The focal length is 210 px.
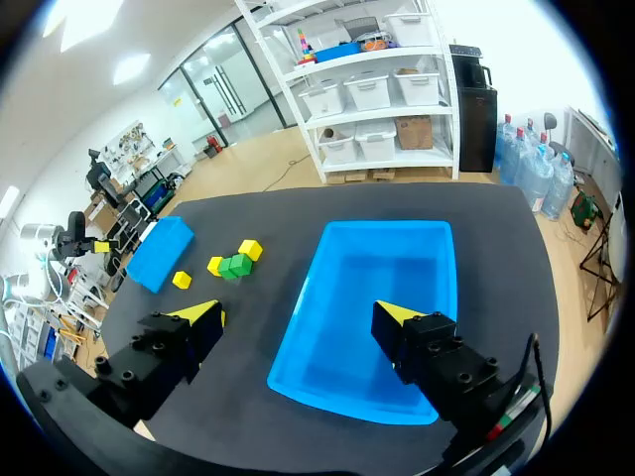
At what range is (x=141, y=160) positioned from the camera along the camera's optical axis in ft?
9.513

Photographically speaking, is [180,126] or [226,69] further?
[180,126]

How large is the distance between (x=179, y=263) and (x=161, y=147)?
412.7 cm

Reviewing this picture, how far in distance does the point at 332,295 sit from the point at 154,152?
4.434m

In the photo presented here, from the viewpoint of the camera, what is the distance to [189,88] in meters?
2.881

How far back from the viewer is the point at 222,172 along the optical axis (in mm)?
2987

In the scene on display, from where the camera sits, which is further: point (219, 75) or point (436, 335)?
point (219, 75)

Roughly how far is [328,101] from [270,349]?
1.458m

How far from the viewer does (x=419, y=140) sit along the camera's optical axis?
1282mm

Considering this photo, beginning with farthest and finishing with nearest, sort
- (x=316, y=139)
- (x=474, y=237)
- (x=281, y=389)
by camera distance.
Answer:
(x=316, y=139) → (x=474, y=237) → (x=281, y=389)

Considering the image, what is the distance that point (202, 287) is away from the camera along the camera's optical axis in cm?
41.2

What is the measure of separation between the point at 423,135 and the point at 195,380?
1.730 metres

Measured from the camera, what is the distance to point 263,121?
3289mm

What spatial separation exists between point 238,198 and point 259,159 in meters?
2.351

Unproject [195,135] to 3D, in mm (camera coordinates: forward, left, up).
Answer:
(3745, 2338, 2066)

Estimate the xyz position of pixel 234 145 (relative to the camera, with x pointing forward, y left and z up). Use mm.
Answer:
(3825, 1411, 1735)

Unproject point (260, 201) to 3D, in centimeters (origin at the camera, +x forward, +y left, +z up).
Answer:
(54.7, 11.7, 7.8)

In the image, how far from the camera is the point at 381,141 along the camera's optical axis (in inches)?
51.05

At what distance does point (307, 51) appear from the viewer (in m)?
1.072

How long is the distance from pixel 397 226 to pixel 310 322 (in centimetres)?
16.1

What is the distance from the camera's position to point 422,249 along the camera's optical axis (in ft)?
0.851

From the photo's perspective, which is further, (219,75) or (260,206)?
(219,75)

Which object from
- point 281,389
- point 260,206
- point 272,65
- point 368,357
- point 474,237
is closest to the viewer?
point 281,389
